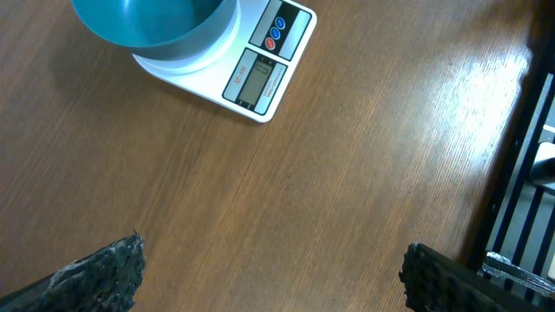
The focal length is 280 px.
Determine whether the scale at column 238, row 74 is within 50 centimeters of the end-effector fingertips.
Yes

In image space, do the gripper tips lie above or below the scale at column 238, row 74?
Below

